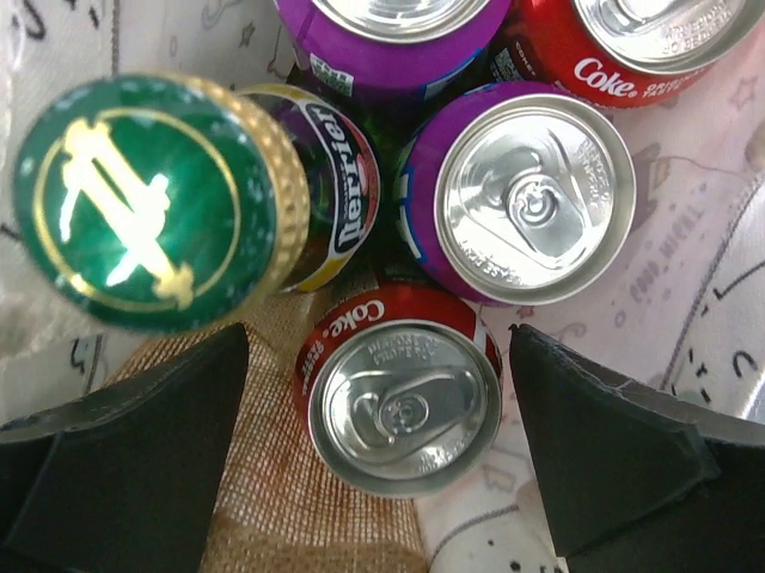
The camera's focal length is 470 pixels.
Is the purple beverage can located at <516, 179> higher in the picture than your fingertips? Yes
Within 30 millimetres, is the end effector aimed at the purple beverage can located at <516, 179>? No
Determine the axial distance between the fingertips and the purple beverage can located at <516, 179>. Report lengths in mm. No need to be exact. 16 millimetres
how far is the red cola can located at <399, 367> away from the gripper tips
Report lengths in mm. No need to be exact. 25 millimetres
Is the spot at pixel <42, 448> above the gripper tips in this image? No
